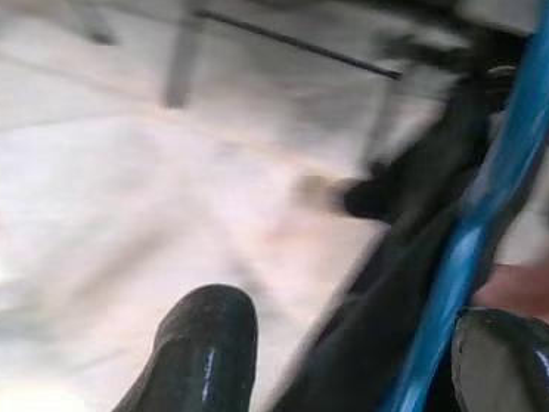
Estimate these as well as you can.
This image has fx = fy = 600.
Of the two, pixel (472, 64) and pixel (526, 328), the farther is pixel (472, 64).
Pixel (399, 158) appears at a camera distance of 32.2 cm.
Seen from the camera, pixel (67, 328) lies at a depth of 90.7 cm.
Pixel (173, 276) is at a depth of 97.8 cm.
Pixel (46, 262) sits 97.3 cm from the camera.
Pixel (67, 253) appears at a camera distance of 98.6 cm.
